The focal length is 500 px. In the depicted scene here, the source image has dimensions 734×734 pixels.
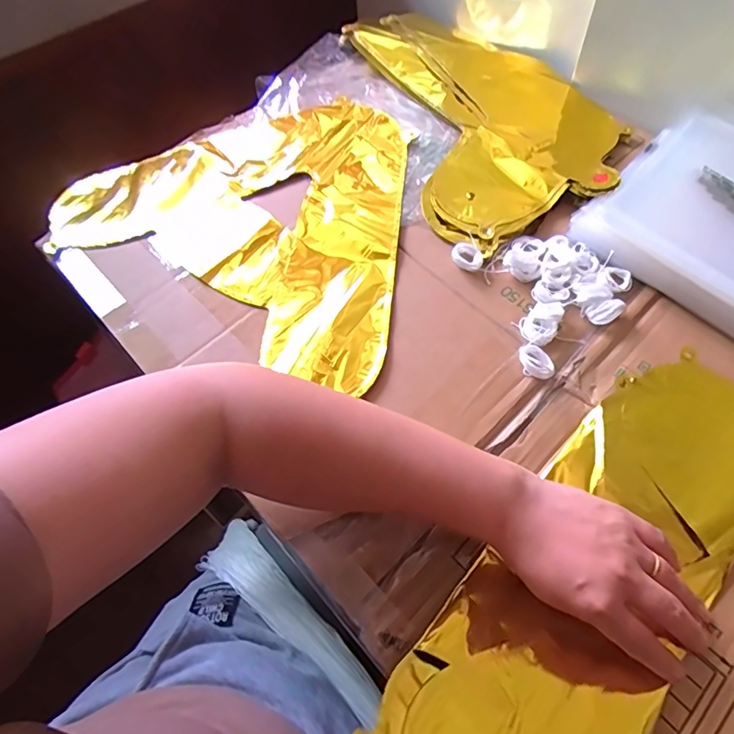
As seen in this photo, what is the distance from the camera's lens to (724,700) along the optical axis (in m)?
0.306

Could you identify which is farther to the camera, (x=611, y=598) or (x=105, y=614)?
(x=105, y=614)

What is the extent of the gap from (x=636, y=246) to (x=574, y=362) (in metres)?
0.125

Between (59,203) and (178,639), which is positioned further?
(59,203)

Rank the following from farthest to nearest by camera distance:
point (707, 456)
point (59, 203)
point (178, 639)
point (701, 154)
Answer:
point (59, 203) → point (701, 154) → point (178, 639) → point (707, 456)

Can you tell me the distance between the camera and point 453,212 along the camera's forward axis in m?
0.500

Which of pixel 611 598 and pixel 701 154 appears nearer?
pixel 611 598

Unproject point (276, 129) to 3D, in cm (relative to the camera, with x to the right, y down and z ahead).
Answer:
(-10.9, -28.7, 60.6)

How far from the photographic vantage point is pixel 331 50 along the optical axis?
2.189 feet

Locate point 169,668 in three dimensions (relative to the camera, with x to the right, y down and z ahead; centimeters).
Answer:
(-16.3, 24.9, 42.9)

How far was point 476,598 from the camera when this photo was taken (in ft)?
1.055

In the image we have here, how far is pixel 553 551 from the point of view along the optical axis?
304 mm

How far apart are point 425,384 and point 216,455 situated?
0.191 m

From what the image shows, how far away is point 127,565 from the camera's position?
26.7cm

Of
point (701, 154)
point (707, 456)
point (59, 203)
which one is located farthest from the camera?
point (59, 203)

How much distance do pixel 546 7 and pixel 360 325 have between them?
57.5 cm

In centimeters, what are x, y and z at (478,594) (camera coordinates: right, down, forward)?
(7.3, 14.8, 32.5)

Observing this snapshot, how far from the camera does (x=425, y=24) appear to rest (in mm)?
701

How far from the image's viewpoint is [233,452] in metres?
0.287

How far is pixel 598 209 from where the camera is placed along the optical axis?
0.457 meters

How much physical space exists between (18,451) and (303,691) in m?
0.309

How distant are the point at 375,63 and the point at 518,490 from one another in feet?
1.915

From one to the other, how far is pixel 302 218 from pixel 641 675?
0.467 m
